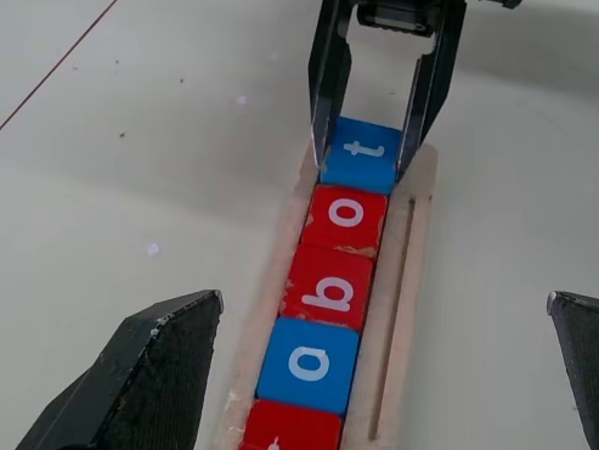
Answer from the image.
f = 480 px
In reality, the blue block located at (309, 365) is three centimetres wide.
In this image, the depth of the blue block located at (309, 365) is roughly seventeen centimetres.
